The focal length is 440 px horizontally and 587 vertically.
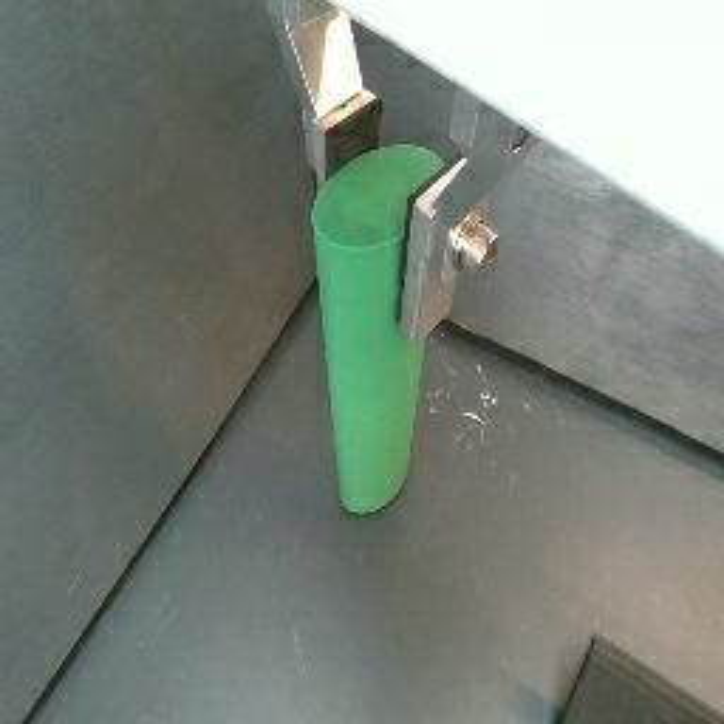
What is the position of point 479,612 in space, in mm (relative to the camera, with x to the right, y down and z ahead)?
(63, 93, 220)

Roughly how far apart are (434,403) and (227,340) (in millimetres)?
132

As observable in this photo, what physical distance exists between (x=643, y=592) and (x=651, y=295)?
0.124m

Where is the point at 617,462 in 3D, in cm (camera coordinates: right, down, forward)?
(15.5, 4.3, 25.7)

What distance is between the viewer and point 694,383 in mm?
249

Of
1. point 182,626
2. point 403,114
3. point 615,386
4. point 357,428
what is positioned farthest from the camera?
point 403,114

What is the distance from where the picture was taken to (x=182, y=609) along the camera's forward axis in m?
0.224

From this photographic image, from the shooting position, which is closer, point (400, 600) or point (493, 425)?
point (400, 600)

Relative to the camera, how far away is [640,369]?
0.258 meters

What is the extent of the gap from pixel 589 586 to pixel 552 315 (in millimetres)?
119

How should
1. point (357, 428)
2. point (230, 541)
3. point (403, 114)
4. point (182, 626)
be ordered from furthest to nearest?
point (403, 114) > point (230, 541) > point (182, 626) > point (357, 428)

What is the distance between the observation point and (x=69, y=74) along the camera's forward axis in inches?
9.00

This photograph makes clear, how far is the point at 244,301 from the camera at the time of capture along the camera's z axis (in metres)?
0.283

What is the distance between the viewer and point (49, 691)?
0.683 feet

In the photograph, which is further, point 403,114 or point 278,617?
point 403,114

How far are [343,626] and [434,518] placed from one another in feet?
0.213

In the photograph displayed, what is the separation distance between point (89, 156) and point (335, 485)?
0.188 m

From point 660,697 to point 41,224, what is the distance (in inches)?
12.34

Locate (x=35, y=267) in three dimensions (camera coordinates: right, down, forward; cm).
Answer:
(-15.4, -3.6, 21.2)

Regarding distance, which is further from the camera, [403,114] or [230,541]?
[403,114]

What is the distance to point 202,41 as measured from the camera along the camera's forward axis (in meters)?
0.278

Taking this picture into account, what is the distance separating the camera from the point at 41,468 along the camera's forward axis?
0.678ft

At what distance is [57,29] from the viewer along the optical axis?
0.745ft
